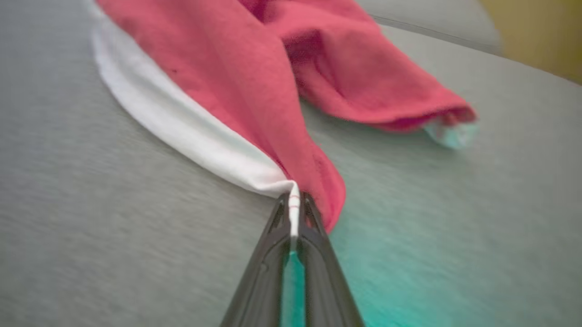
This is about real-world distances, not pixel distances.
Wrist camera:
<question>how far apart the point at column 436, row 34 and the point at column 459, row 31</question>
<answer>5.0 cm or so.</answer>
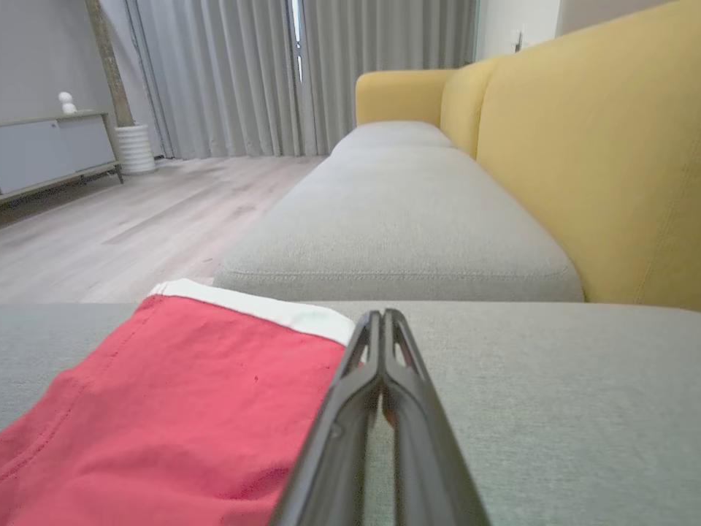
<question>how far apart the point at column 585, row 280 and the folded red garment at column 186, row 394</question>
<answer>55.3 cm or so.</answer>
